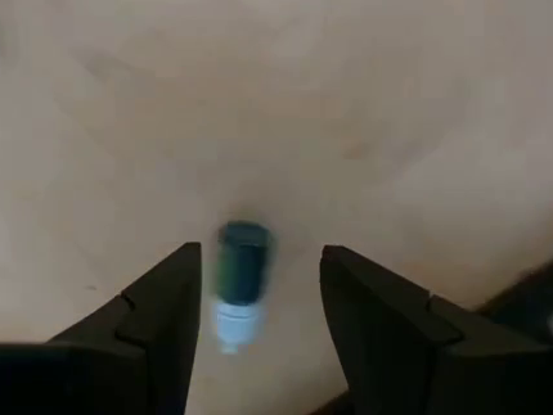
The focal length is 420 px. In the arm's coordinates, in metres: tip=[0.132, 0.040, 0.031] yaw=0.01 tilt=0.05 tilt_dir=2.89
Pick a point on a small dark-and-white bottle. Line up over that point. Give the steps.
Small dark-and-white bottle: at (241, 280)
Going straight down, the gripper lands at: (254, 196)
Error right in the picture ≈ -0.004 m
Error up in the picture ≈ -0.028 m
Picture right, in the arm's axes = (cos(yaw), sin(yaw)) = (cos(0.01), sin(0.01)) = (1.000, 0.010)
Picture up, in the arm's axes = (-sin(yaw), cos(yaw)) = (-0.010, 1.000)
Move = error right * picture right + error up * picture up = -0.004 * (1.000, 0.010) + (-0.028) * (-0.010, 1.000) = (-0.004, -0.028) m
New position = tip + move = (0.132, 0.040) + (-0.004, -0.028) = (0.128, 0.012) m
Distance to move = sqrt((-0.004)^2 + (-0.028)^2) = 0.028 m
Lined up to begin with (within 0.02 m)? 0.028 >= 0.02, so no
